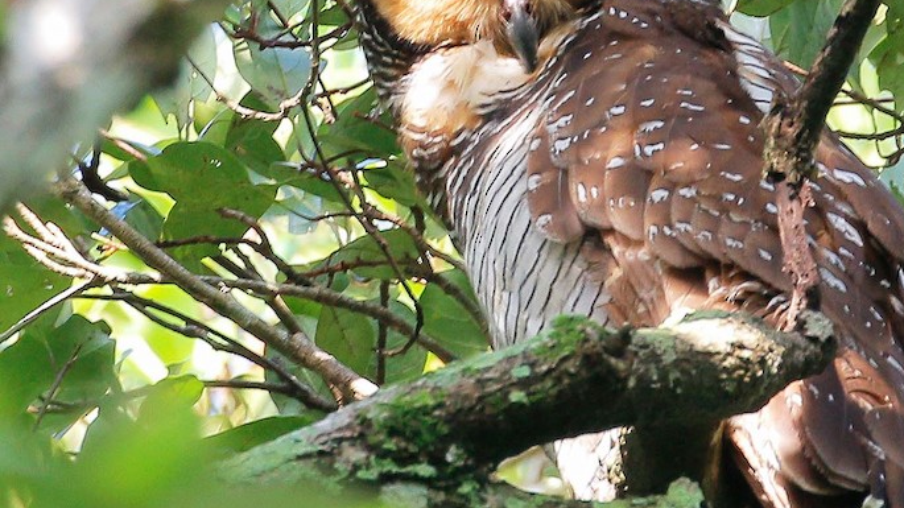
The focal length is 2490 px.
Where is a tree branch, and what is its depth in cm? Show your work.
Location: (547, 403)
Endpoints: (243, 474), (826, 337)
Apparent span = sqrt((826 - 243)^2 + (474 - 337)^2) = 599 px
Real span ≈ 27.3 cm
Distance = focal length * real span / apparent span = 2490 * 27.3 / 599 = 113.5 cm
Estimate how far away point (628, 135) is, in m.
1.632
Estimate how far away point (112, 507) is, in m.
0.731
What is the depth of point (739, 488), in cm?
149.5
